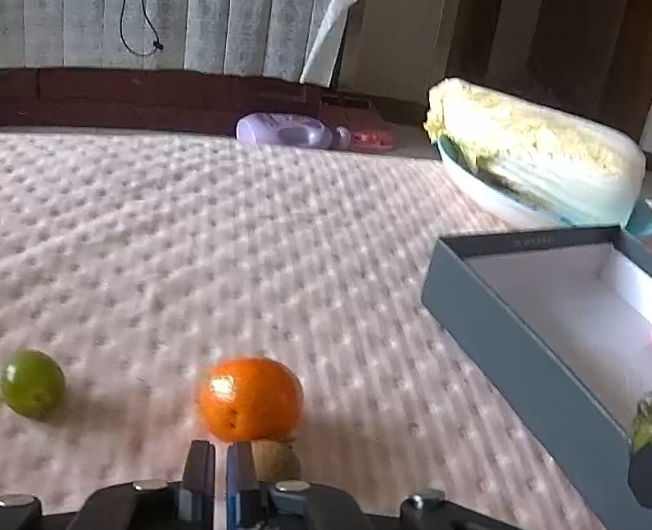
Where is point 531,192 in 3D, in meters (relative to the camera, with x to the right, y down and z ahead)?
(0.173, -0.062, 0.491)

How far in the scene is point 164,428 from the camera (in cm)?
23.5

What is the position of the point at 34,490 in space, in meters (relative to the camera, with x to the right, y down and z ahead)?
(-0.104, 0.082, 0.193)

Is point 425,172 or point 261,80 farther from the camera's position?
point 261,80

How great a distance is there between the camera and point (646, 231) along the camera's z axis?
46.3cm

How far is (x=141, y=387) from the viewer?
0.252m

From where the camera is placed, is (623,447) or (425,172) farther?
(425,172)

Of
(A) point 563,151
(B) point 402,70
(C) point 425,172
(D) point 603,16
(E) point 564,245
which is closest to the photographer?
(E) point 564,245

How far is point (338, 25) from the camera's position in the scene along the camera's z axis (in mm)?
1635

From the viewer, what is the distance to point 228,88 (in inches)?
67.17

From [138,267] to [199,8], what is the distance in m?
1.449

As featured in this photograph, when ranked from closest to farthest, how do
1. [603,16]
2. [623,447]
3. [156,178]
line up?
1. [623,447]
2. [156,178]
3. [603,16]

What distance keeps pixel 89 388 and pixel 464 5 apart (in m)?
2.218

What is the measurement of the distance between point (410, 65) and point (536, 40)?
170.7cm

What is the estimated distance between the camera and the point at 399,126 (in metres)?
2.225

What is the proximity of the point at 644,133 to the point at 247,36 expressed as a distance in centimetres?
189.8

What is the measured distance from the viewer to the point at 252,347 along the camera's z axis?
0.948 feet

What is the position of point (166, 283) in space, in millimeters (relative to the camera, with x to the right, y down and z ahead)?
(-85, 9, 320)

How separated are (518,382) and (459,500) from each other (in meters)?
0.072

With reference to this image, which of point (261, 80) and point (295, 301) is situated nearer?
point (295, 301)

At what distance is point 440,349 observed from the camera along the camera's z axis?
12.54 inches

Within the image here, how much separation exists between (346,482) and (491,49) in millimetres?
3596

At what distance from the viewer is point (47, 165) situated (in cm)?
41.4
